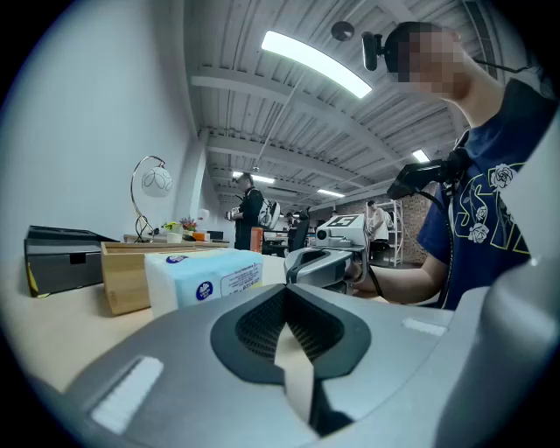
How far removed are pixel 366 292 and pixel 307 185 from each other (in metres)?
4.983

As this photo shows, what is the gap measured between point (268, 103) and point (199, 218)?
8.873ft

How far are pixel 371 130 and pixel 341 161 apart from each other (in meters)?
1.347

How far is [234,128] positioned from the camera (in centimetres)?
238.5

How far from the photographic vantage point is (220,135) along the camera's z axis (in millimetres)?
2542

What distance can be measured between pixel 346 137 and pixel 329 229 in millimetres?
3221

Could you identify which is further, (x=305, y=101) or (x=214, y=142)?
(x=214, y=142)

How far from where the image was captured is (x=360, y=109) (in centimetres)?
166.1

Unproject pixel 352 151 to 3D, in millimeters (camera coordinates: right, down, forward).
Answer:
(1803, -1819, 2909)

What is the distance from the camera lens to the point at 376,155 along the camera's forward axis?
2.818 metres

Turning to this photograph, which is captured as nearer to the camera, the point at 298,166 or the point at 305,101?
the point at 305,101

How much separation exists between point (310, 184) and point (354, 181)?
1.617 m

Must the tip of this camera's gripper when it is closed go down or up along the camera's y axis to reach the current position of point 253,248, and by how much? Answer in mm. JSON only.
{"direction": "down", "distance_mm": 69}

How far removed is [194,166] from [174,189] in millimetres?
596

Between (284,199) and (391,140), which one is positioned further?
(284,199)

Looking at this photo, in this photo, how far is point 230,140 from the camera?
102.82 inches

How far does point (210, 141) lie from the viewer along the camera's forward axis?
2.457 m

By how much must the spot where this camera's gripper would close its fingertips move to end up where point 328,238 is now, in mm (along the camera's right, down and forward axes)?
(71, -27, 105)

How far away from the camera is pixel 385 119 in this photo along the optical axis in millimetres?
1696

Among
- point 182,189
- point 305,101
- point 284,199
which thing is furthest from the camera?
point 284,199

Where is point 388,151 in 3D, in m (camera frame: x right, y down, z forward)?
(2.548, -1.689, 2.401)

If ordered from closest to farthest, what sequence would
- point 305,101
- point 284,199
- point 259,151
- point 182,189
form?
point 305,101, point 182,189, point 259,151, point 284,199

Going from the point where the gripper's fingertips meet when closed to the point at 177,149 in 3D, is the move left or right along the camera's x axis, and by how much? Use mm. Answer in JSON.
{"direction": "left", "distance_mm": 1720}

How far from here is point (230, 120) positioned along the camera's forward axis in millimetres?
2155

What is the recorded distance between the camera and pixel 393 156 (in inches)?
97.37

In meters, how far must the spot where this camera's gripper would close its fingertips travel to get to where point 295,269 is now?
0.034

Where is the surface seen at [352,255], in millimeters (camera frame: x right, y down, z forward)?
(105, 48, 180)
